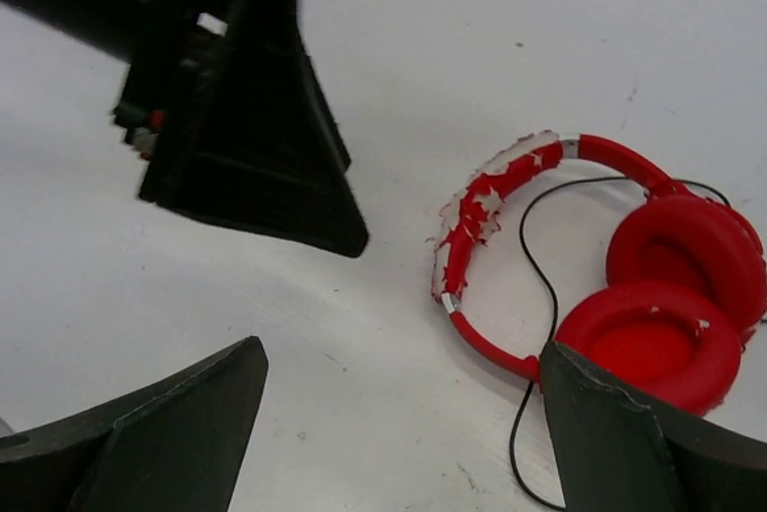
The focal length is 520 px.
(1) In the frame, are the gripper jaws left or right of the headphones at 680,308?
Solution: left
(2) Is the earcup at 653,334 within reach for the gripper fingertips if they can only go 31 cm in a straight line?
Solution: Yes
(3) Does a forward translation of 6 cm carry the gripper's fingertips past the point level with the headphones at 680,308?
Solution: No
